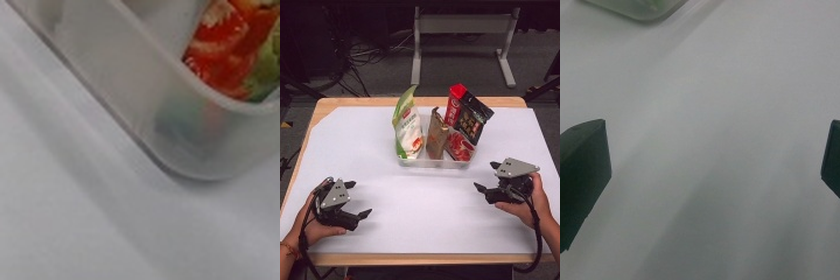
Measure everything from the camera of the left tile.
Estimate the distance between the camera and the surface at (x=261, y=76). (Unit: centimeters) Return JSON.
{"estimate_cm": 15.7}
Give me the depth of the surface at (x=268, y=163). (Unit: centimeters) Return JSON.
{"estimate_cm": 21.8}
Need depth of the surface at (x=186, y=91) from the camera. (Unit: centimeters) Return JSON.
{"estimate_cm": 16.5}
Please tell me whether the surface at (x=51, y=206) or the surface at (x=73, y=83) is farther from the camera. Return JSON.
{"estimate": "surface at (x=73, y=83)"}
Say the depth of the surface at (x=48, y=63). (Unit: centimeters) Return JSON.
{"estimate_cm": 22.3}
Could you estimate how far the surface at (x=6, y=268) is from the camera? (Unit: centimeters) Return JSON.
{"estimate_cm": 16.4}
